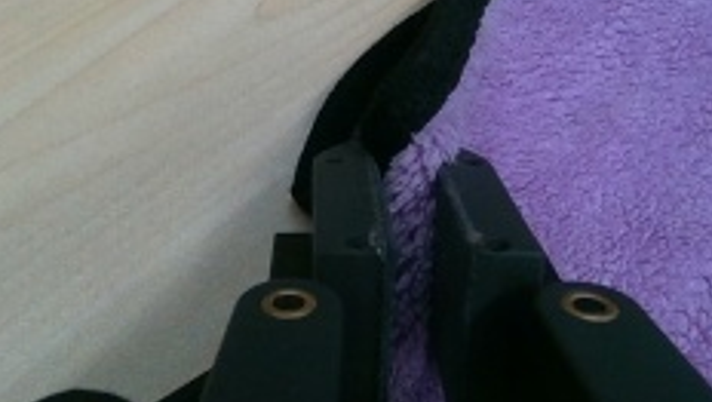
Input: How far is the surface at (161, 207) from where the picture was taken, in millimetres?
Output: approx. 116mm
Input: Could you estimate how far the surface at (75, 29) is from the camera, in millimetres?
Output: approx. 129mm
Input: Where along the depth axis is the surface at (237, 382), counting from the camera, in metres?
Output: approx. 0.060m
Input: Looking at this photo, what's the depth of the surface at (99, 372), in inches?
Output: approx. 4.1in
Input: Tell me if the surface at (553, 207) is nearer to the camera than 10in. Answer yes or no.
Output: yes
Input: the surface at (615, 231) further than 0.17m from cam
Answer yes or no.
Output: no
